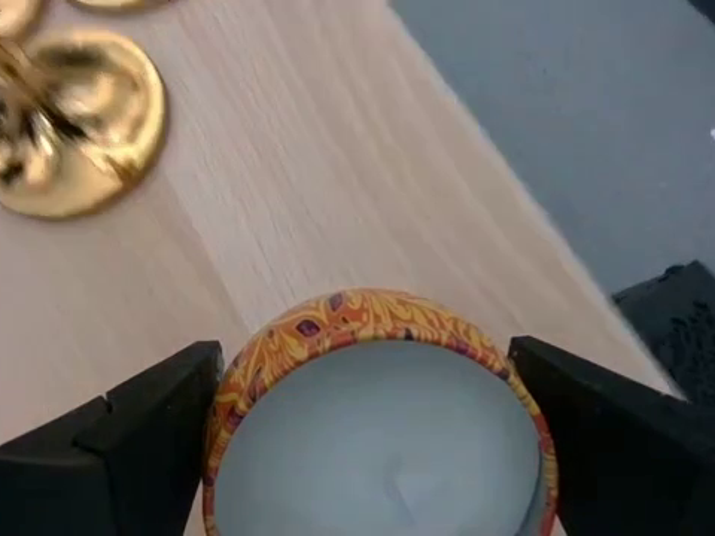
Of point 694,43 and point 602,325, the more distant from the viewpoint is point 694,43.
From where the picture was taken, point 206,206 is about 145mm away.
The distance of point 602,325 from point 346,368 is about 87mm.
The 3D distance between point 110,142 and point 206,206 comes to 34mm.
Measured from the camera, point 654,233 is 1175mm away.
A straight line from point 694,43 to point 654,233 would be 534mm long.
